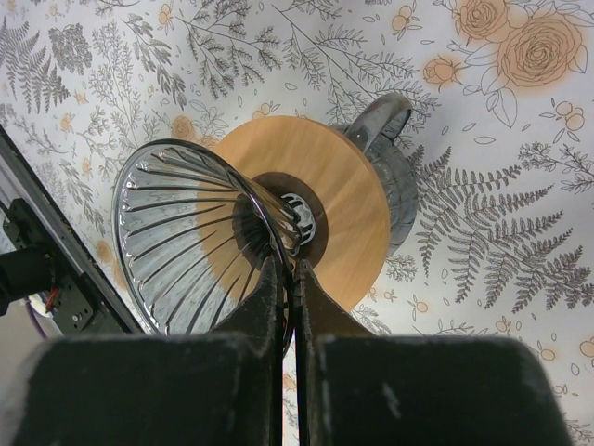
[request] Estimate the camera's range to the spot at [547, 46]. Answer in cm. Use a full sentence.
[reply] The photo places the spot at [547, 46] at a depth of 21.8 centimetres.
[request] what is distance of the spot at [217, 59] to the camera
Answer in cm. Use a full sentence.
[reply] The distance from the camera to the spot at [217, 59] is 32.1 centimetres.
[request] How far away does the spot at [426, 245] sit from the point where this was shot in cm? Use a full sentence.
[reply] The photo places the spot at [426, 245] at a depth of 27.5 centimetres.
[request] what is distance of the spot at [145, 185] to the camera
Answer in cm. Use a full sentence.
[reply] Judging by eye, the spot at [145, 185] is 17.0 centimetres from the camera.
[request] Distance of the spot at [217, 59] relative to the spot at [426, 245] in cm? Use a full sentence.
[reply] A straight line from the spot at [426, 245] to the spot at [217, 59] would be 23.8 centimetres long.
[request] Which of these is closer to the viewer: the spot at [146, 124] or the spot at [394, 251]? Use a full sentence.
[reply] When the spot at [146, 124] and the spot at [394, 251] are compared by distance to the camera, the closer is the spot at [394, 251].
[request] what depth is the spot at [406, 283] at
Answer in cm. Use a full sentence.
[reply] The spot at [406, 283] sits 28.8 centimetres from the camera.
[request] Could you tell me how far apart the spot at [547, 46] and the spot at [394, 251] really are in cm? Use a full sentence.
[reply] A straight line from the spot at [547, 46] to the spot at [394, 251] would be 16.3 centimetres long.
